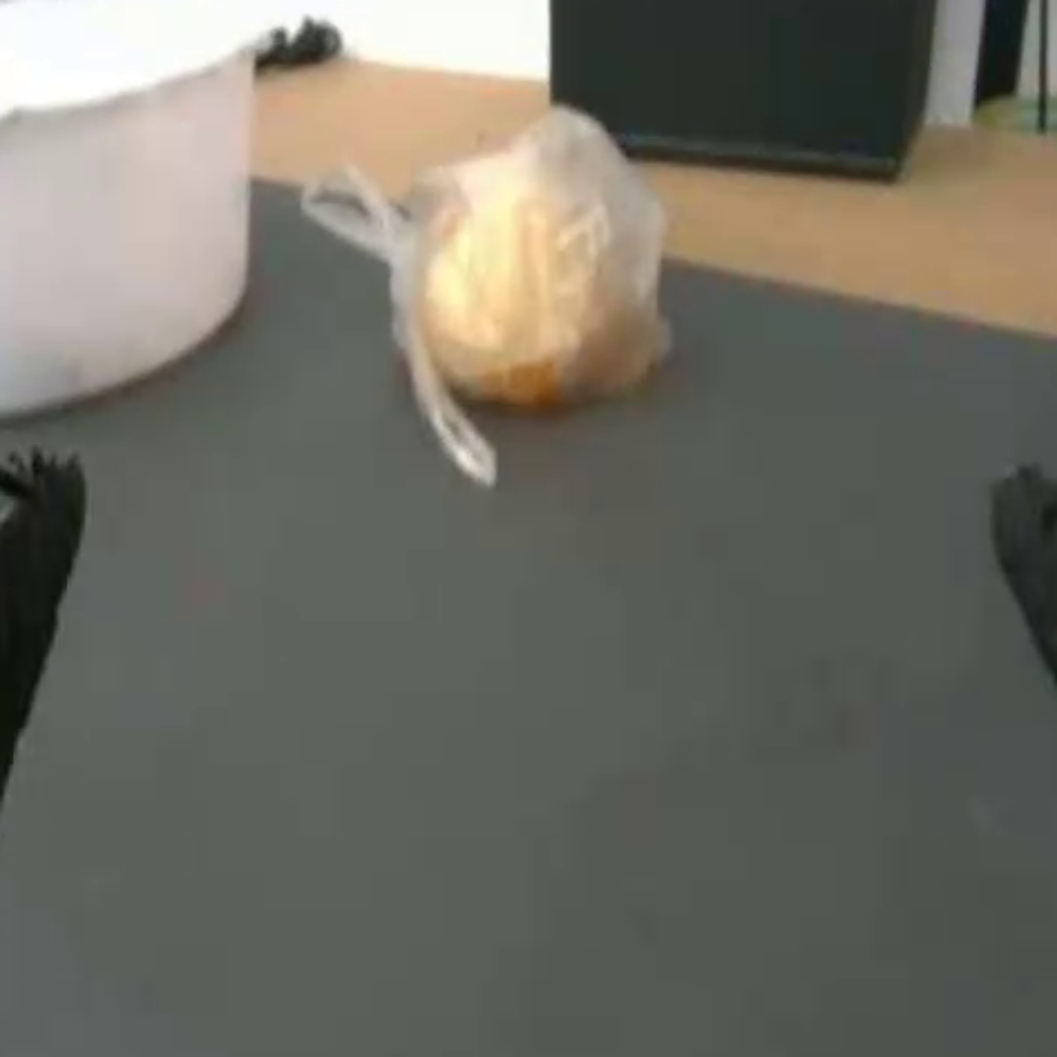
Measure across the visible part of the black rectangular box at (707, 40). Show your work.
True size ≈ 20.8 cm
Opposite edges: (551, 38), (931, 45)
Apparent size = √((931 − 551)² + (45 − 38)²) = 380 px
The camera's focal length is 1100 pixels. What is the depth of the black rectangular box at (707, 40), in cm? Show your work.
Depth = focal length × true size ÷ apparent size = 1100 × 20.8 ÷ 380 = 60.2 cm
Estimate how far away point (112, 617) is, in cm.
34.9
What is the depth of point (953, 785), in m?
0.275
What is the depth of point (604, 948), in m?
0.246
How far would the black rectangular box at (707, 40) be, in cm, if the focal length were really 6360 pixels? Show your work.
Depth = focal length × true size ÷ apparent size = 6360 × 20.8 ÷ 380 = 348.1 cm
